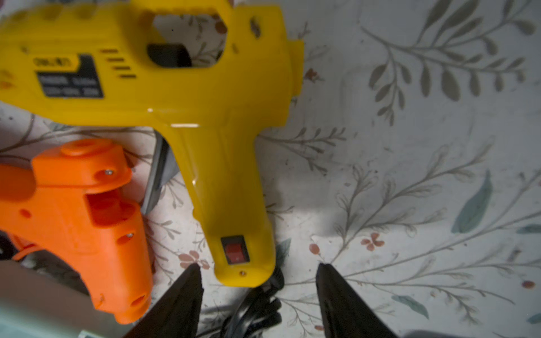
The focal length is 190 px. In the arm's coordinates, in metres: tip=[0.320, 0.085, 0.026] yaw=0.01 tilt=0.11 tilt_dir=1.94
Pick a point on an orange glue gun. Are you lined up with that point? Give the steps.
Orange glue gun: pixel (88, 222)
Where the gripper would land: (263, 273)
Offset right in the picture ≈ -0.084 m
Offset up in the picture ≈ 0.025 m
Picture right, in the arm's axes = (cos(yaw), sin(yaw)) = (cos(0.01), sin(0.01)) = (1.000, 0.010)
Picture up, in the arm's axes = (-sin(yaw), cos(yaw)) = (-0.010, 1.000)
Move = offset right * picture right + offset up * picture up = -0.084 * (1.000, 0.010) + 0.025 * (-0.010, 1.000) = (-0.084, 0.024) m
Target = tip + move = (0.320, 0.085) + (-0.084, 0.024) = (0.236, 0.109) m
Length of the move = sqrt((-0.084)^2 + 0.024^2) = 0.087 m
Lined up (within 0.02 m)? 0.087 >= 0.02, so no
